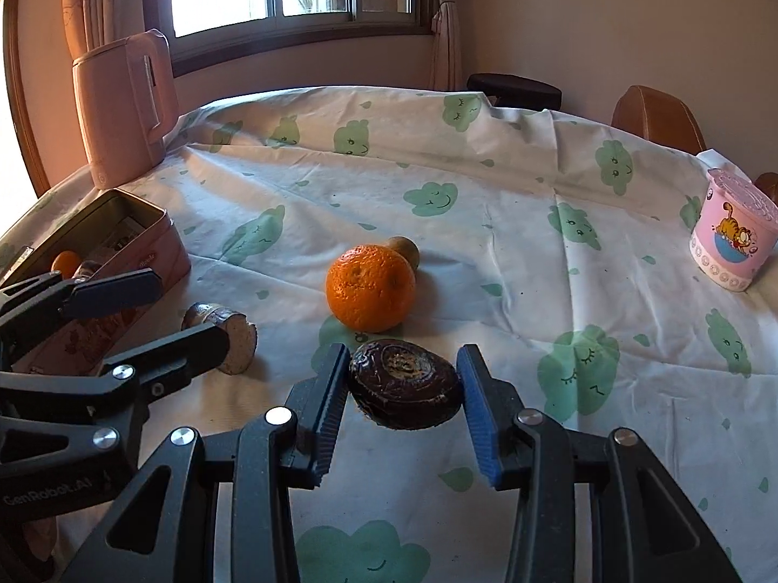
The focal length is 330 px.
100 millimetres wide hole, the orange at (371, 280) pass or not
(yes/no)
Yes.

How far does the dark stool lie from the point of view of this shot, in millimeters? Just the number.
1656

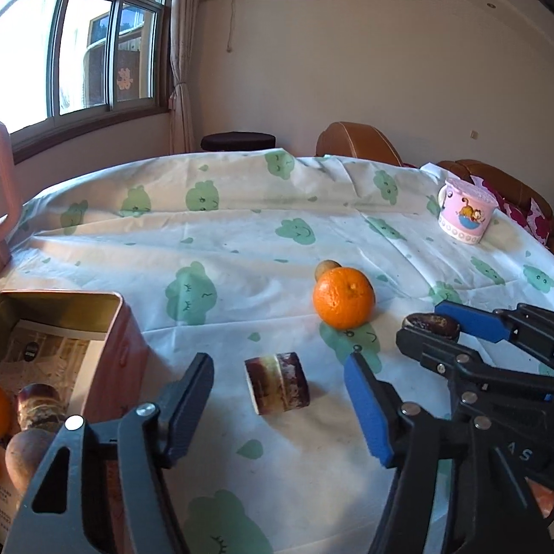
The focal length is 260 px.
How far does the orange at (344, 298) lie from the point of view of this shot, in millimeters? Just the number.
172

